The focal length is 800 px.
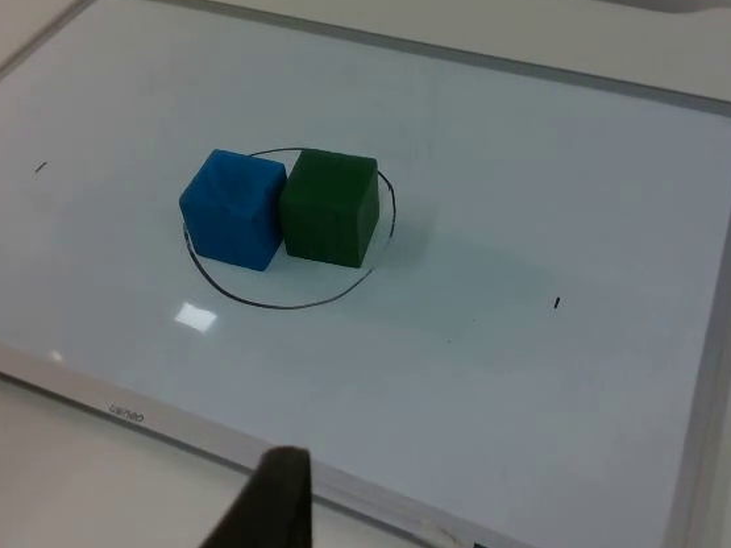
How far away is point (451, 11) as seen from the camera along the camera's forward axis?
2.292ft

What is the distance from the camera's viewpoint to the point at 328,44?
0.669 m

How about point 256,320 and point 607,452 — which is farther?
point 256,320

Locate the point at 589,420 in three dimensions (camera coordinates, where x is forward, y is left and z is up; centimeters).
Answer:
(42.4, -11.7, -7.7)

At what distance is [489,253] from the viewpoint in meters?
0.505

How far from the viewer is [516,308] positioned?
1.559 ft

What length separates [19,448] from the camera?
43.0cm

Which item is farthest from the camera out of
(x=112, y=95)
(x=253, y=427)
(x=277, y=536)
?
(x=112, y=95)

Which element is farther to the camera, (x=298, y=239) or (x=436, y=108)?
(x=436, y=108)

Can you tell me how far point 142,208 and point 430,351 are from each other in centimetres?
22.7

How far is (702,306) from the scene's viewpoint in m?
0.471

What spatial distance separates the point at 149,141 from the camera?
0.595 meters

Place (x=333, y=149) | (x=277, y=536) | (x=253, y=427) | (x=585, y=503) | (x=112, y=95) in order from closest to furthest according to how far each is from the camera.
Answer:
(x=277, y=536) → (x=585, y=503) → (x=253, y=427) → (x=333, y=149) → (x=112, y=95)

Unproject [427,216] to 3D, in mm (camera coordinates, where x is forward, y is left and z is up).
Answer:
(529, -41, 38)

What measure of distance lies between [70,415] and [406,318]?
0.197 metres

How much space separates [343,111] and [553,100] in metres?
0.156

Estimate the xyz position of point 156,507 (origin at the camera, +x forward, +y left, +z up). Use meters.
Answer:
(0.403, 0.106, -0.118)

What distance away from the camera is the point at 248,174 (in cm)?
48.5

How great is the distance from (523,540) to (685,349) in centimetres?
15.0

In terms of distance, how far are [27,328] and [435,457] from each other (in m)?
0.257

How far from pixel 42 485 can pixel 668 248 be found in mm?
385

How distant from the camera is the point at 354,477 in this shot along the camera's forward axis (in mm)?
408

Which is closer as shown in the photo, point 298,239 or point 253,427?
point 253,427
